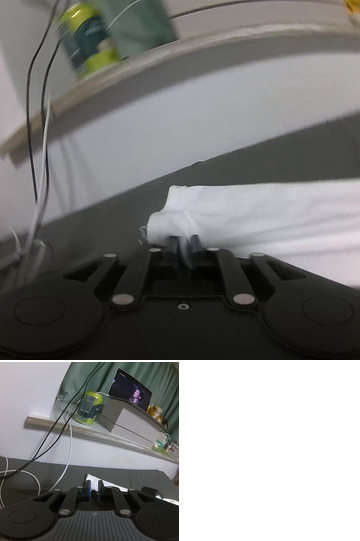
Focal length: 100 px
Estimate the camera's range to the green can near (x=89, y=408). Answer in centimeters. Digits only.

29.5

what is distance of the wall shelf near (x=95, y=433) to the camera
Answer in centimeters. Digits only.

31.8

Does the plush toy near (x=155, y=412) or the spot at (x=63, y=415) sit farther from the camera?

plush toy near (x=155, y=412)

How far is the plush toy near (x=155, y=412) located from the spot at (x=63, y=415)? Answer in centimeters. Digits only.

106.8

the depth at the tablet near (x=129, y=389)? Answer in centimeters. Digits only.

51.8

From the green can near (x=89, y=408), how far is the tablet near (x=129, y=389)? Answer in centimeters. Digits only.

41.5

